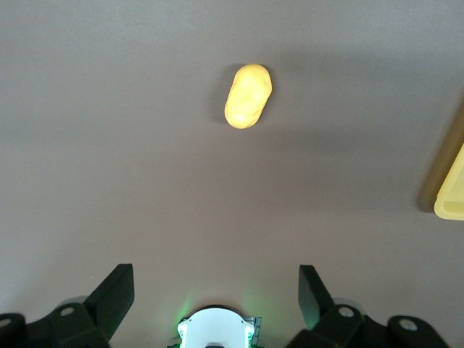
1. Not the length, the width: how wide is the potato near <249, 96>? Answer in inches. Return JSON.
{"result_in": 2.1}
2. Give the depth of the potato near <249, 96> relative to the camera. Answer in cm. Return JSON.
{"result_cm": 37.2}
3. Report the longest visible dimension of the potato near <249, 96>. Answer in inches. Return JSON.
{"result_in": 3.6}
